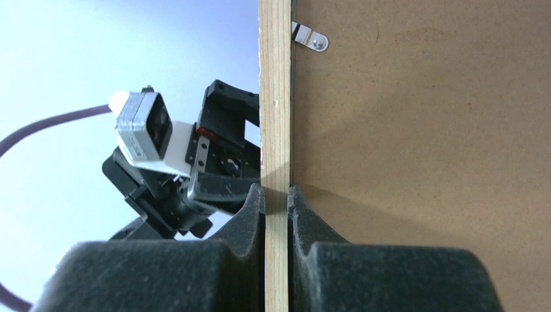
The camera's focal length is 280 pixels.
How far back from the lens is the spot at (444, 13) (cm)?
Close to 16.1 centimetres.
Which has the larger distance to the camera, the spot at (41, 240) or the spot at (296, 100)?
The spot at (41, 240) is the more distant one.
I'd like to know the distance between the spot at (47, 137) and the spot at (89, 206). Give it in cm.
Roughly 14.1 centimetres in a straight line.
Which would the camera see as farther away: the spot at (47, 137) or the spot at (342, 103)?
The farther one is the spot at (47, 137).
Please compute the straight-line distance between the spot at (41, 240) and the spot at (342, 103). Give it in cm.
About 64.0 centimetres apart.
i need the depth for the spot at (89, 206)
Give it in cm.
Roughly 53.0 centimetres.
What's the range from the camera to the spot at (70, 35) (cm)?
It's about 44.4 centimetres away.
